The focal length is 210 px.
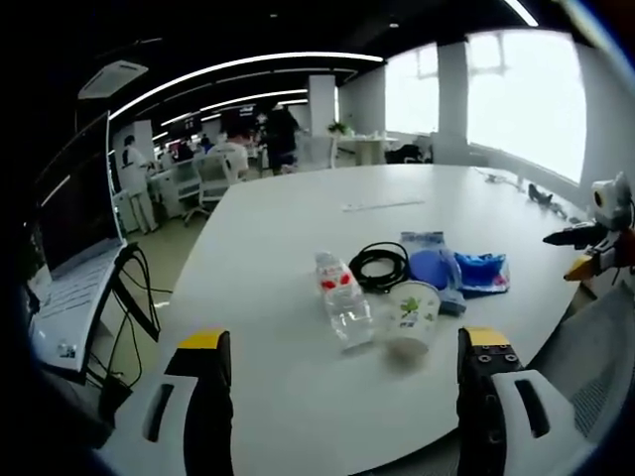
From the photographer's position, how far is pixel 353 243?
1.527ft

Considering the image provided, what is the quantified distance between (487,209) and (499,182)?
65.9cm

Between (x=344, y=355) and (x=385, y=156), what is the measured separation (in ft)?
9.788

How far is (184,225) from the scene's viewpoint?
241.4cm

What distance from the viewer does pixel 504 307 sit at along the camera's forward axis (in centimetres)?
27.1

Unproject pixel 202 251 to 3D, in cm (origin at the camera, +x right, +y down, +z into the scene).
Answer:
(-34.7, 2.1, 45.9)

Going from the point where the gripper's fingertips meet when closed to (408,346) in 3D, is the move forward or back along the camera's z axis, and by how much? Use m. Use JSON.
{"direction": "forward", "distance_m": 0.088}

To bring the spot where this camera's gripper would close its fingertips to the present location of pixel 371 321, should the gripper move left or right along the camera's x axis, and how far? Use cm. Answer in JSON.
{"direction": "right", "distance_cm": 4.5}

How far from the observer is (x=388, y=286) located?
13.07 inches

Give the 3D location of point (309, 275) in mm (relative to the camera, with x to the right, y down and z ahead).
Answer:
(-53, 59, 380)

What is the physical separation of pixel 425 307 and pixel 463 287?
0.419ft

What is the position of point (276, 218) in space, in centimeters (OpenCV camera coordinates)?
(-18.1, -7.1, 59.4)

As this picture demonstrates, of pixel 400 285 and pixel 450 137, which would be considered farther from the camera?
pixel 450 137

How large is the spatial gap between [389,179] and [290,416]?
0.923 meters

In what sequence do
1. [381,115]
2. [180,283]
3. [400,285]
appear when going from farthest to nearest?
[381,115] → [180,283] → [400,285]

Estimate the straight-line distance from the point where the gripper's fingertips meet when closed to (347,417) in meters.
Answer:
0.147

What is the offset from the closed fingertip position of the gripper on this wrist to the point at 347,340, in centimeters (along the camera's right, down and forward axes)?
(1.5, 7.5, 12.5)

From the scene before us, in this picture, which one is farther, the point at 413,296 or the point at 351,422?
the point at 413,296

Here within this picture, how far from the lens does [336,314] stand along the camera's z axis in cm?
26.2

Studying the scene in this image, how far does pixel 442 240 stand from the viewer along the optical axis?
1.404ft

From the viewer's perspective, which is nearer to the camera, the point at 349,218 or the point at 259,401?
the point at 259,401

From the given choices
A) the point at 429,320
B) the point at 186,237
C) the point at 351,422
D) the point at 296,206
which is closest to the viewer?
the point at 351,422

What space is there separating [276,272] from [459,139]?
1.848 meters

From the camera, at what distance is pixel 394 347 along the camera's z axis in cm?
22.4

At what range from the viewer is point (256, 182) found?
973mm

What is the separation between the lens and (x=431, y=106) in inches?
107.32

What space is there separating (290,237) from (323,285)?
0.796 ft
